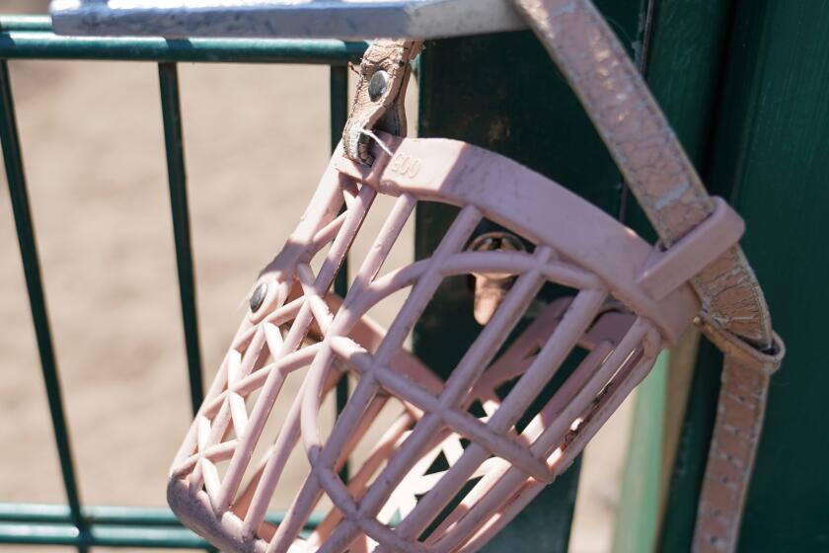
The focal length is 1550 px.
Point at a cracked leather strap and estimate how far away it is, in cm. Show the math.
Position in the image: (383, 101)
Endpoints: (355, 160), (400, 40)
Span in the image = sqrt((400 - 355)^2 + (160 - 40)^2) = 128 px
True span: about 3.1 cm
Distance from the camera = focal length * true span / span in the image = 1550 * 3.1 / 128 = 37.5 cm
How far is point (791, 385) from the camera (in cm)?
46.6
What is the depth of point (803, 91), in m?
0.419
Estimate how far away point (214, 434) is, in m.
0.394
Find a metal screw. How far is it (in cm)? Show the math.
Position in the image: (497, 242)
Endpoints: (470, 244), (523, 243)
Span in the image = sqrt((523 - 470)^2 + (244 - 243)^2) = 53 px
True span: about 1.5 cm
Distance from the camera = focal length * true span / span in the image = 1550 * 1.5 / 53 = 43.9 cm
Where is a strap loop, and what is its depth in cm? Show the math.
Position in the image: (743, 347)
Endpoints: (694, 323), (780, 364)
Span in the image = sqrt((780 - 694)^2 + (364 - 323)^2) = 95 px
True span: about 2.4 cm
Distance from the camera = focal length * true span / span in the image = 1550 * 2.4 / 95 = 39.2 cm
